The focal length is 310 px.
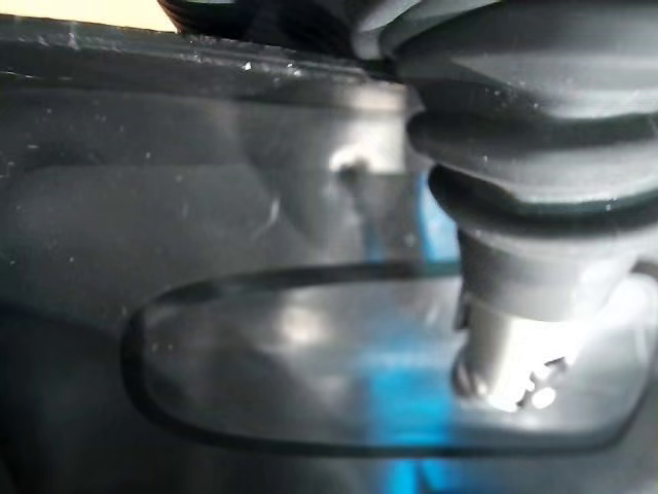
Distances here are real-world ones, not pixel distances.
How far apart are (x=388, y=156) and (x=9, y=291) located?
0.453 ft

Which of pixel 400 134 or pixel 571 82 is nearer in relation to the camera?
pixel 571 82

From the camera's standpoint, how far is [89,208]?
0.335ft

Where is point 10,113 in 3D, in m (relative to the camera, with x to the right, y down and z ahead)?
(-0.088, -0.039, 0.081)

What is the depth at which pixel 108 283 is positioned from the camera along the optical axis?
4.47 inches

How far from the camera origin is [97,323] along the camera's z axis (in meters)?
0.118

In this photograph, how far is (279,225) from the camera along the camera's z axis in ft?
0.442

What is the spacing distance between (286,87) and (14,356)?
12.6cm

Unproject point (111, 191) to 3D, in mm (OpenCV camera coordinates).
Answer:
(-75, -22, 102)

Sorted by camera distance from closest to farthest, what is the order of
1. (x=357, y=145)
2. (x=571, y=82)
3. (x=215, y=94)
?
(x=571, y=82), (x=215, y=94), (x=357, y=145)

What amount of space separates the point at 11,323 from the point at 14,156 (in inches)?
2.17

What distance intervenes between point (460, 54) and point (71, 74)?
84 millimetres

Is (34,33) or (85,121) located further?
(85,121)

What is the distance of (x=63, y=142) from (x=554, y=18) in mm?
119

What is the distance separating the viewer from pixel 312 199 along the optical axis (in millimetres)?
134

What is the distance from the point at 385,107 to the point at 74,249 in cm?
11.3

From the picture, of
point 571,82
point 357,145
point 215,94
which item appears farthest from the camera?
point 357,145

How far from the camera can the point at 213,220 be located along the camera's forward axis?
0.144m

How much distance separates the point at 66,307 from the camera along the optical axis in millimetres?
110

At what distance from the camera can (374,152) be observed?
0.118 m

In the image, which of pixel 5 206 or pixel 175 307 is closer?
pixel 5 206

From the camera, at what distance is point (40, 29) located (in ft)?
0.169

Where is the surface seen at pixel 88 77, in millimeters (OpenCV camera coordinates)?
(-59, -43, 73)
